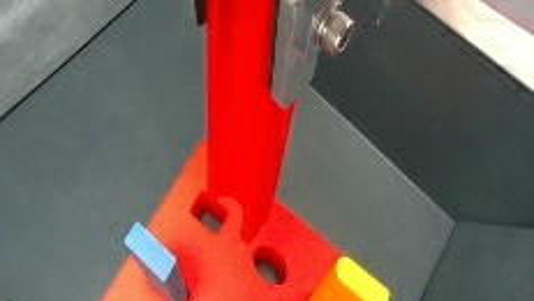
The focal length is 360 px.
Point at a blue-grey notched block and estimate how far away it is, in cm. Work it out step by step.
Pixel: (158, 265)
Edge pixels: (147, 273), (174, 255)
Size in pixels = sqrt((174 - 147)**2 + (273 - 255)**2) = 32 px
True size ~ 2.4 cm
Depth = focal length * true size / size in pixels = 360 * 2.4 / 32 = 27.0 cm
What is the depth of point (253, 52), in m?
0.159
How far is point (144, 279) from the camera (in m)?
0.357
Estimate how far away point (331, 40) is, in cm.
11.3
